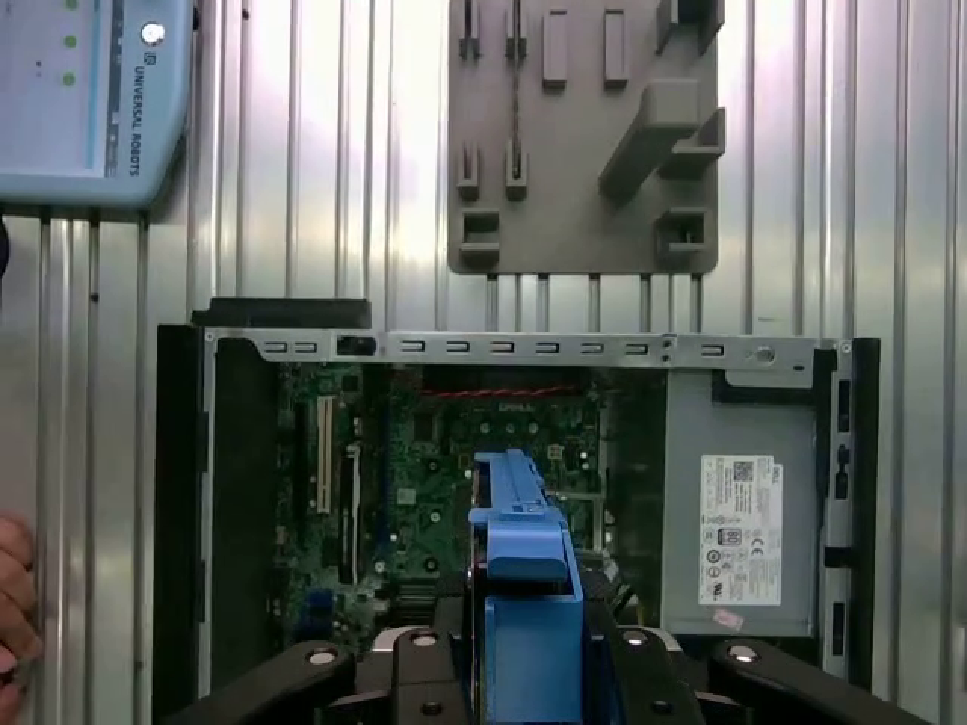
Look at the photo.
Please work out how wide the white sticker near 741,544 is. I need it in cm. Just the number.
4.1
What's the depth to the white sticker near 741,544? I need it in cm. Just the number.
30.9
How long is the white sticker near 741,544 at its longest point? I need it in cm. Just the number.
7.7
